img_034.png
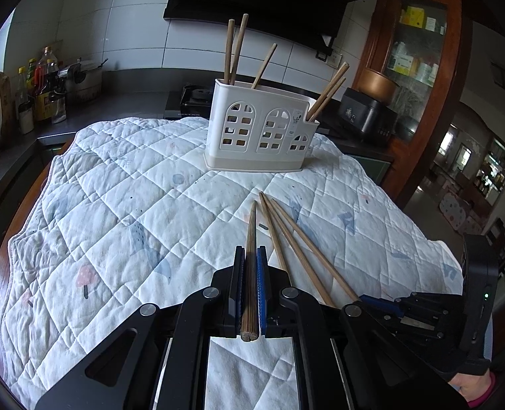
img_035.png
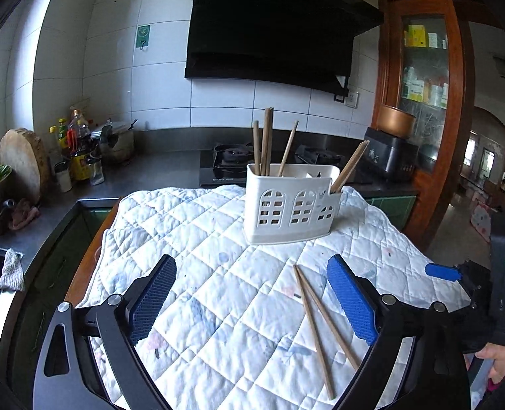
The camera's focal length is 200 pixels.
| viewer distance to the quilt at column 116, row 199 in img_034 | 23.7 cm |
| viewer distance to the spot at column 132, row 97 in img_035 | 83.3 cm |
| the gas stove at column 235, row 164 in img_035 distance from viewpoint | 81.3 cm |
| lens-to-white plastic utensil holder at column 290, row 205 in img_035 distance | 36.8 cm |
